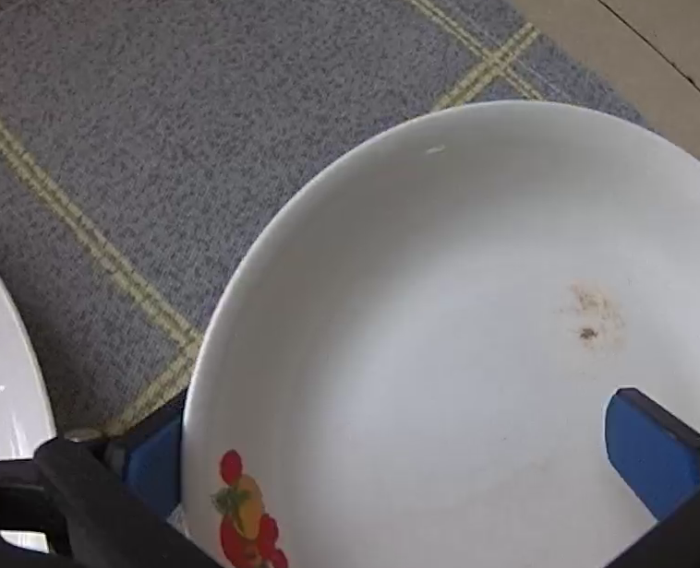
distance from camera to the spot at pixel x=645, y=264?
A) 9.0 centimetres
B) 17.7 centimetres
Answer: B
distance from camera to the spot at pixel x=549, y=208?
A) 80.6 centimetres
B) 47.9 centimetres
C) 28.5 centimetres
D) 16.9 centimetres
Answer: D
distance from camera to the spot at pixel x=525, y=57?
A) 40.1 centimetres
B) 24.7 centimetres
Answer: B
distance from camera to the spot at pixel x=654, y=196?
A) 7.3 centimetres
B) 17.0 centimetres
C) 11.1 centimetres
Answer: B
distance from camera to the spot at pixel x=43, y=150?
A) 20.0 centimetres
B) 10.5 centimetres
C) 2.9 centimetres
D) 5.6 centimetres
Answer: A
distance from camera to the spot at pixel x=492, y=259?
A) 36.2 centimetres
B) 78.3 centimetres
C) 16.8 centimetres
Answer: C
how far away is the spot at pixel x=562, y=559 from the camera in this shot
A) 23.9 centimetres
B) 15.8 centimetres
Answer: B
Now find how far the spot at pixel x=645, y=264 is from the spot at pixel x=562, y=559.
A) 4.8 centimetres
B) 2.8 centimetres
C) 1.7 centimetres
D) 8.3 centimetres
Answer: D
